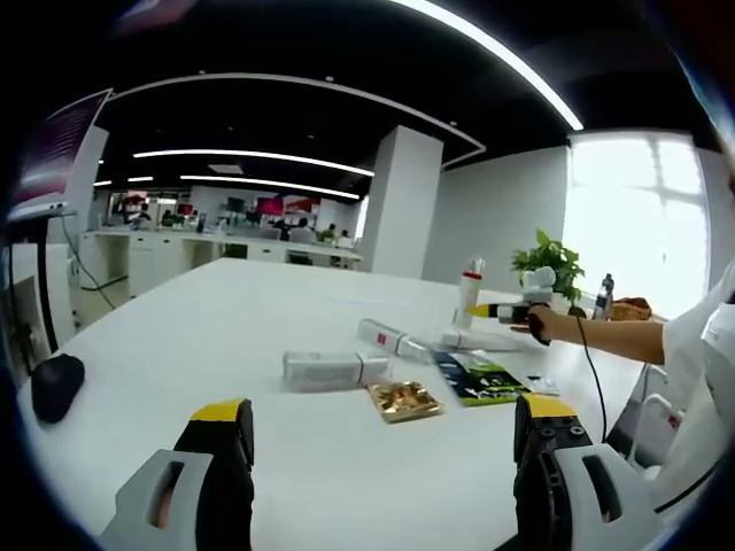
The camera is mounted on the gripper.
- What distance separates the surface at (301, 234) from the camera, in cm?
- 409.2cm
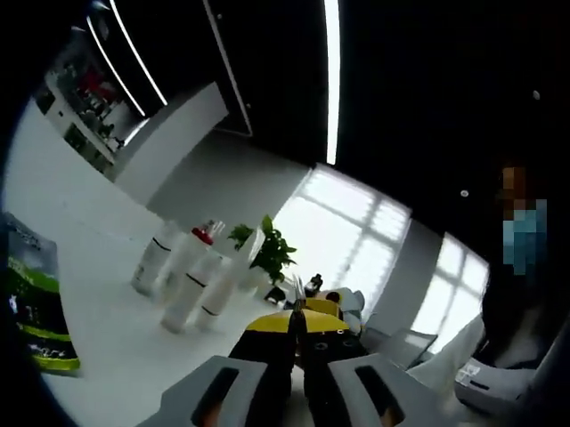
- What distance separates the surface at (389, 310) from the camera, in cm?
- 196.6cm
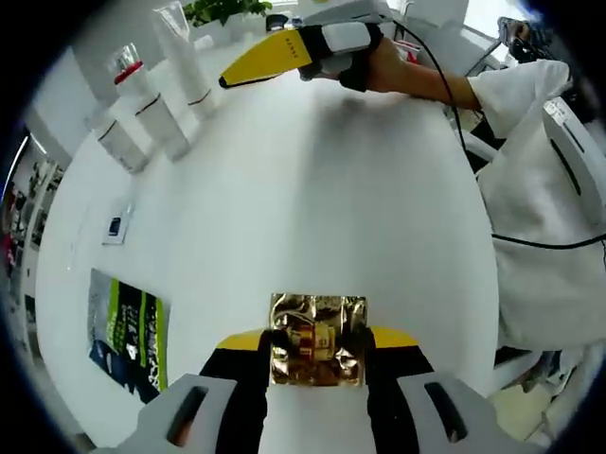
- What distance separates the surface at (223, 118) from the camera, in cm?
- 20.2cm
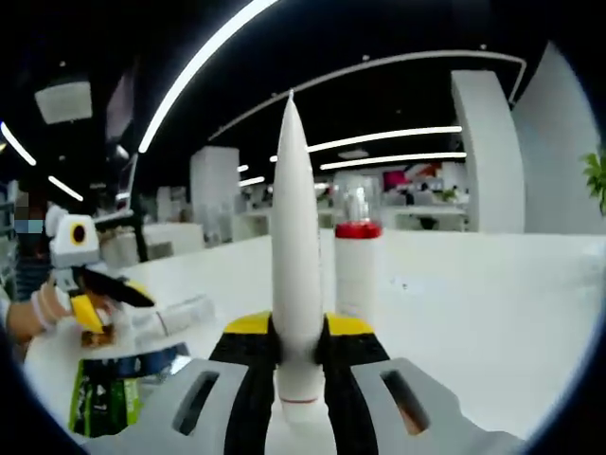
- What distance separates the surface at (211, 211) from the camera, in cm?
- 411.1cm
